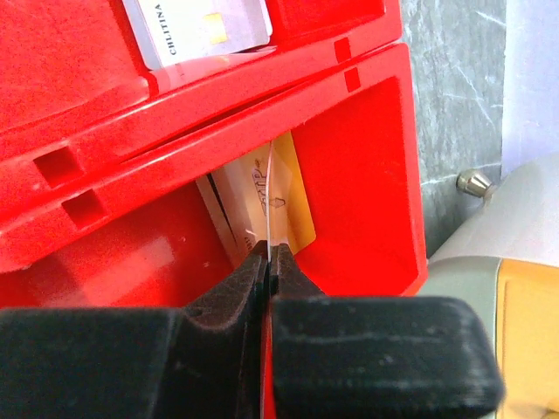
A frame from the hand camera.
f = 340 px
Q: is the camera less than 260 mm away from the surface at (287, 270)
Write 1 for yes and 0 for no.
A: 1
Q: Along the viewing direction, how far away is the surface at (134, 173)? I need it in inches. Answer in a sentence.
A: From the lens, the surface at (134, 173) is about 3.0 in away.
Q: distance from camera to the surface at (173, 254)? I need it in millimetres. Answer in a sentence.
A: The depth of the surface at (173, 254) is 169 mm.
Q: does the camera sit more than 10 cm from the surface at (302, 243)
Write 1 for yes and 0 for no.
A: 1
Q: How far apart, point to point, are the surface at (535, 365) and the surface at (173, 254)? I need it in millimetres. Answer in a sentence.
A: distance from the surface at (535, 365) to the surface at (173, 254) is roughly 227 mm
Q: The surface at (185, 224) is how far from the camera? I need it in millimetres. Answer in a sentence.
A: In camera coordinates, the surface at (185, 224) has a depth of 170 mm.
